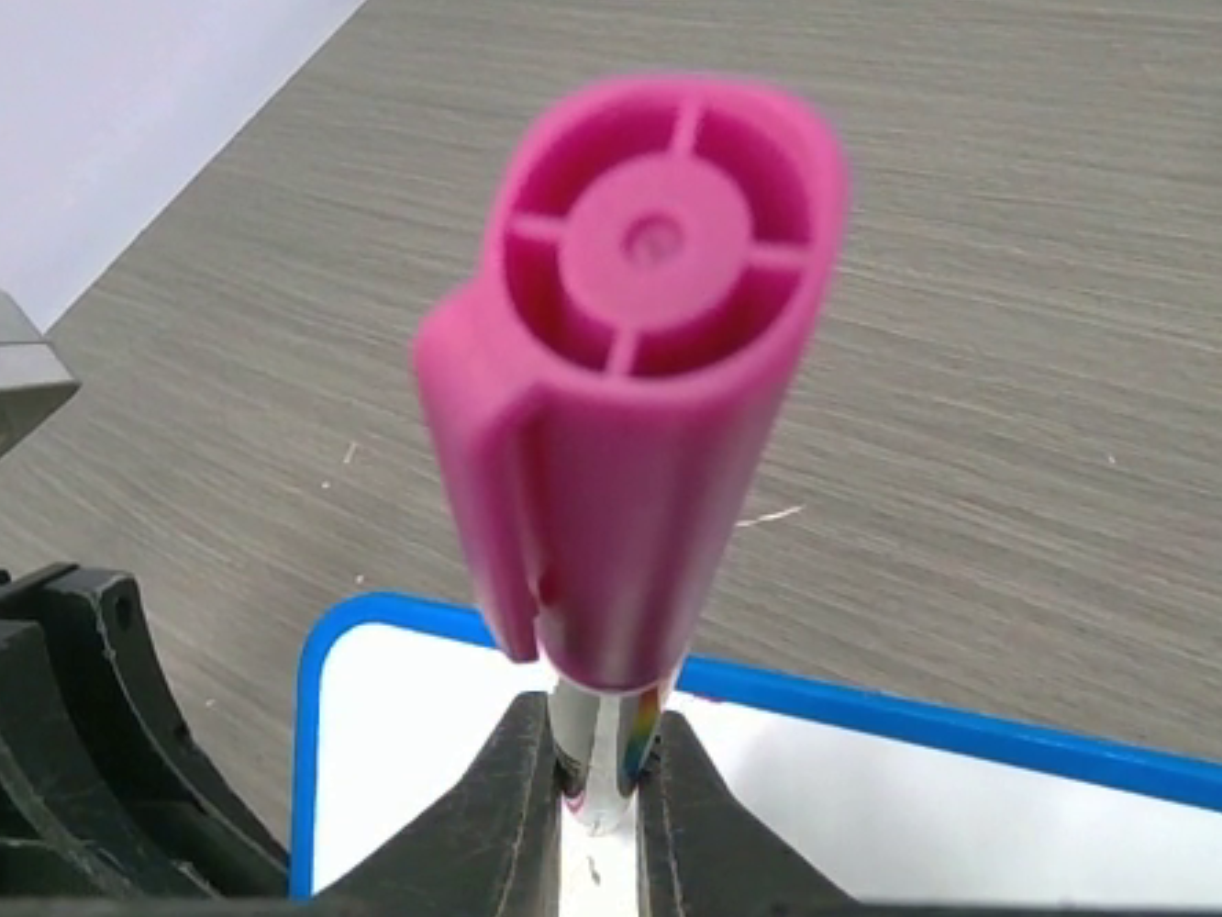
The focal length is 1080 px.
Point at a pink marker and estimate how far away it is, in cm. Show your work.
Location: (606, 370)
Endpoints: (417, 351), (750, 482)
Apparent size = sqrt((750 - 417)^2 + (482 - 351)^2) = 358 px
Physical size ≈ 1.8 cm
Depth = focal length * physical size / apparent size = 1080 * 1.8 / 358 = 5.4 cm
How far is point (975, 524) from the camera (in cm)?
35.0
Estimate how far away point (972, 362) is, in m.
0.382
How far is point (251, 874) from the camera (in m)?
0.236
